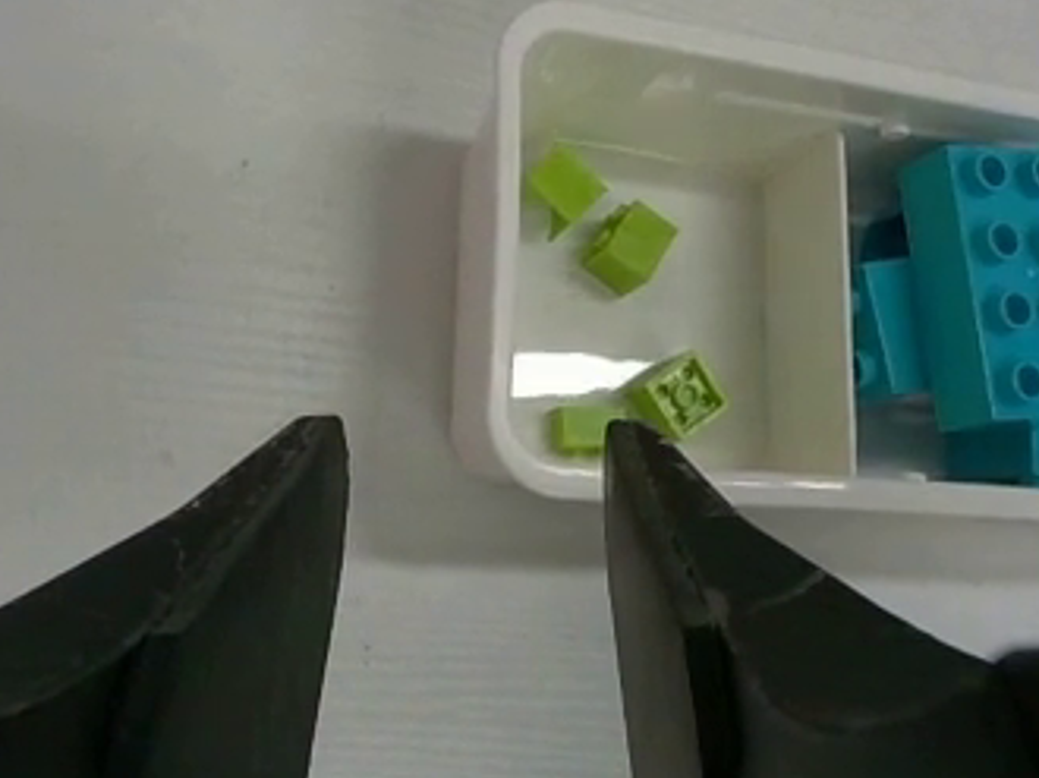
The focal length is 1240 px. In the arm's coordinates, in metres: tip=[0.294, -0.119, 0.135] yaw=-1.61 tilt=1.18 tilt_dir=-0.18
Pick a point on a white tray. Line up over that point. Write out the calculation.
White tray: at (766, 143)
Going straight down, the gripper lands at: (317, 536)
Offset right in the image ≈ 0.097 m
Offset up in the image ≈ 0.093 m
Image right, in the arm's axes = (cos(yaw), sin(yaw)) = (cos(-1.61), sin(-1.61)) = (-0.039, -0.999)
Image up, in the arm's axes = (-sin(yaw), cos(yaw)) = (0.999, -0.039)
Move = offset right × image right + offset up × image up = 0.097 × (-0.039, -0.999) + 0.093 × (0.999, -0.039) = (0.089, -0.101) m
New position = tip + move = (0.294, -0.119) + (0.089, -0.101) = (0.383, -0.220) m
Distance to move = √(0.089² + (-0.101)²) = 0.135 m
Lined up before the move (within 0.02 m)? 0.135 ≥ 0.02, so no
